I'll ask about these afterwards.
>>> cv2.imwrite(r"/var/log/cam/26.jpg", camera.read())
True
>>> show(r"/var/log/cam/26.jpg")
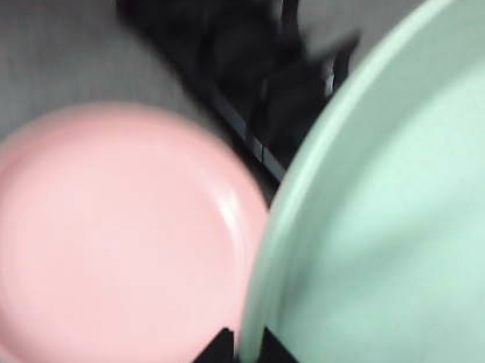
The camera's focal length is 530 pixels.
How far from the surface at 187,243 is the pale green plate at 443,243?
24.2 centimeters
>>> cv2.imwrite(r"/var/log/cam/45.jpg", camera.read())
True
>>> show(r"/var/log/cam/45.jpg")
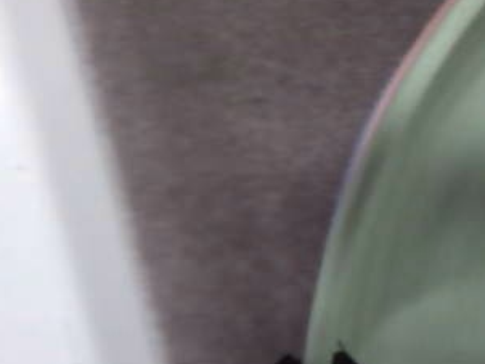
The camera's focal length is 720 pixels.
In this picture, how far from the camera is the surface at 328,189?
17.8 centimeters
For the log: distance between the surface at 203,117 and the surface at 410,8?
5.7 centimeters
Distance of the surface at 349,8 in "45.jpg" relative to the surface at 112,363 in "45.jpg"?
10.4 centimeters
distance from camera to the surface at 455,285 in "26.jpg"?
17.6 centimeters
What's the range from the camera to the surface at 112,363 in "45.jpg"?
17.9 centimeters
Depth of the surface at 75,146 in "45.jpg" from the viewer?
17.6 centimeters
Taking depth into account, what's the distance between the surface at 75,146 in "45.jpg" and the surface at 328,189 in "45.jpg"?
6.1 centimeters
